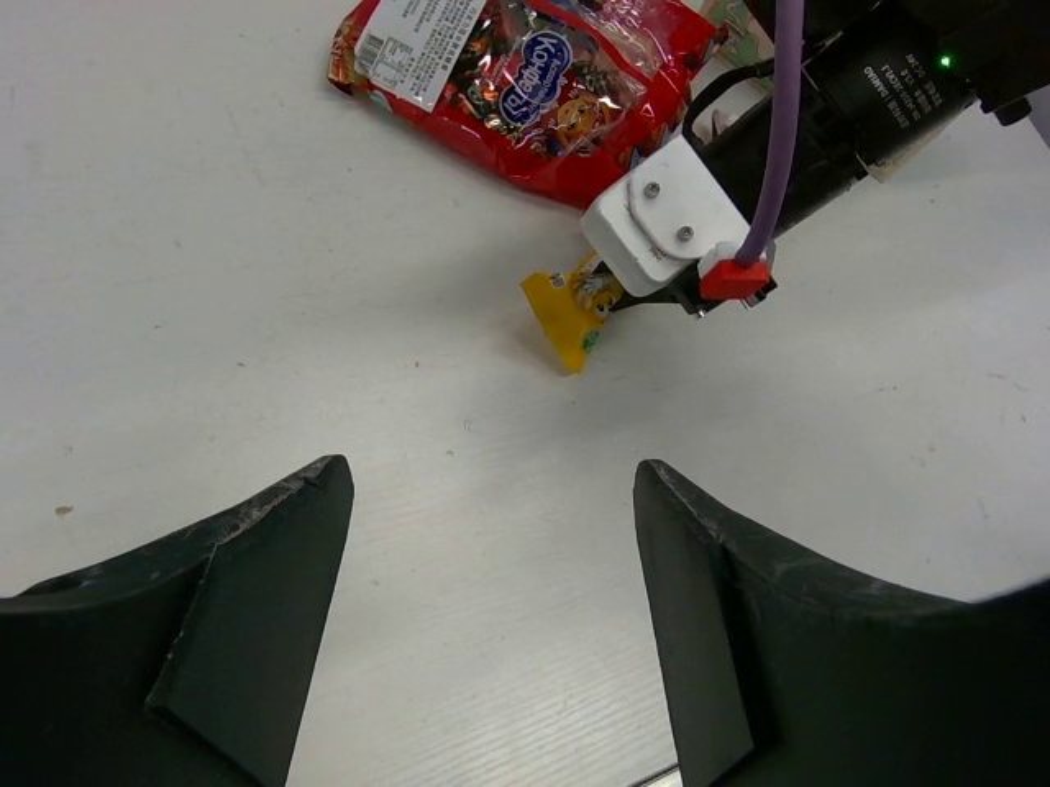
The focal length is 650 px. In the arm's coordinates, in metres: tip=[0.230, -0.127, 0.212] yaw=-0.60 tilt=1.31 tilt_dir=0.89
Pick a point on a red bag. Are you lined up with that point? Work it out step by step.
Red bag: pixel (555, 90)
Where the gripper would land if lowered vertically: (393, 585)
Error right in the picture ≈ 0.075 m
Error up in the picture ≈ 0.308 m
Picture right, in the arm's axes = (cos(yaw), sin(yaw)) = (cos(-0.60), sin(-0.60)) = (0.825, -0.565)
Picture up, in the arm's axes = (-sin(yaw), cos(yaw)) = (0.565, 0.825)
Move = error right × picture right + error up × picture up = 0.075 × (0.825, -0.565) + 0.308 × (0.565, 0.825) = (0.236, 0.212) m
Goal = tip + move = (0.230, -0.127) + (0.236, 0.212) = (0.466, 0.085) m
Distance to move = √(0.236² + 0.212²) = 0.317 m
Lined up (within 0.02 m)? 0.317 ≥ 0.02, so no
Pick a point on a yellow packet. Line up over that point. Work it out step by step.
Yellow packet: pixel (575, 302)
Where the gripper would land if lowered vertically: (393, 585)
Error right in the picture ≈ 0.089 m
Error up in the picture ≈ 0.158 m
Picture right, in the arm's axes = (cos(yaw), sin(yaw)) = (cos(-0.60), sin(-0.60)) = (0.825, -0.565)
Picture up, in the arm's axes = (-sin(yaw), cos(yaw)) = (0.565, 0.825)
Move = error right × picture right + error up × picture up = 0.089 × (0.825, -0.565) + 0.158 × (0.565, 0.825) = (0.163, 0.080) m
Goal = tip + move = (0.230, -0.127) + (0.163, 0.080) = (0.393, -0.047) m
Distance to move = √(0.163² + 0.080²) = 0.182 m
Lined up before the move (within 0.02 m)? 0.182 ≥ 0.02, so no
